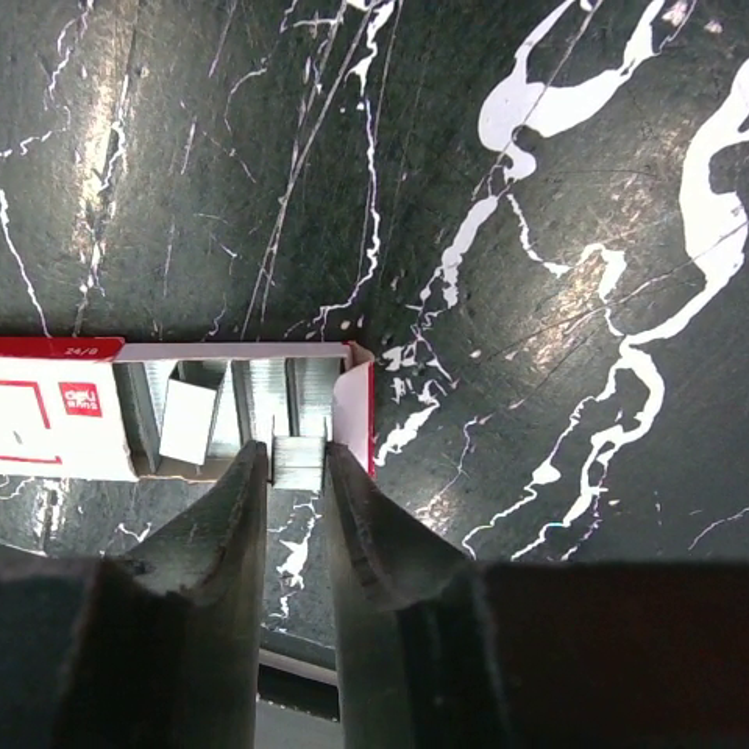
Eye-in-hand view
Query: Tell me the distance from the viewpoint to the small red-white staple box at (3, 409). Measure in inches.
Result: Somewhere near 6.2 inches.
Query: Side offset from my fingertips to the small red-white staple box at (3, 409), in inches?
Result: 3.0 inches to the left.
